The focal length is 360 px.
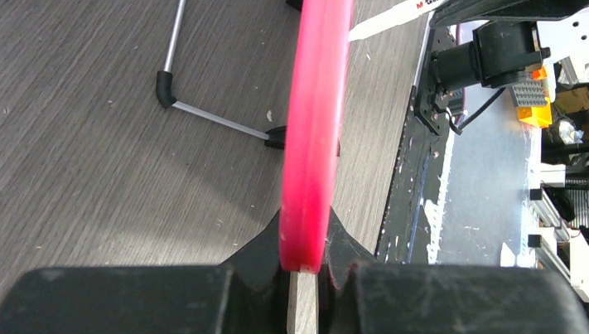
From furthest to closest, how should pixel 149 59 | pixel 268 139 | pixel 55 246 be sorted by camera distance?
pixel 268 139
pixel 149 59
pixel 55 246

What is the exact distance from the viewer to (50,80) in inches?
8.57

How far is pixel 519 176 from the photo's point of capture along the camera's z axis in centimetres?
78.5

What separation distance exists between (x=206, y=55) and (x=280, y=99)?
0.257 ft

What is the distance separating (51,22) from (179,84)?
0.272 feet

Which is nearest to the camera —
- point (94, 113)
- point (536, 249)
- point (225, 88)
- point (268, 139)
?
point (94, 113)

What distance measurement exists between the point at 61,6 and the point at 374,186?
1.083 ft

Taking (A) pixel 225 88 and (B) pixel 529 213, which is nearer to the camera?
(A) pixel 225 88

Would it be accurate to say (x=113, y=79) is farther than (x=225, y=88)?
No

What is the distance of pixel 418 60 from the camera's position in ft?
1.72

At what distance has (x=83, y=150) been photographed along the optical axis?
0.737 feet

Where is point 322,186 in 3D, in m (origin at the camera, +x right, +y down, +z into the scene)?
(0.005, 0.004, 0.064)

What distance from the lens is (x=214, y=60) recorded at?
0.963ft

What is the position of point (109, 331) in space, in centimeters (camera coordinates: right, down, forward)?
(-1.6, 1.4, 3.1)

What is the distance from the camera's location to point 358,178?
1.310 feet

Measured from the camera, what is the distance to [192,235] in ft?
0.87

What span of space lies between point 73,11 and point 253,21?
0.14 metres

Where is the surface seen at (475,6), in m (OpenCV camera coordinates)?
(0.092, -0.081, 0.176)

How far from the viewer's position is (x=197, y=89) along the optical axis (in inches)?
11.04

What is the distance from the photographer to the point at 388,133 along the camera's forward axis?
1.477ft

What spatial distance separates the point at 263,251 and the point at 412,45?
0.51 meters

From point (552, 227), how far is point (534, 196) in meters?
0.13

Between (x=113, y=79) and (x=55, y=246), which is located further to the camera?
(x=113, y=79)
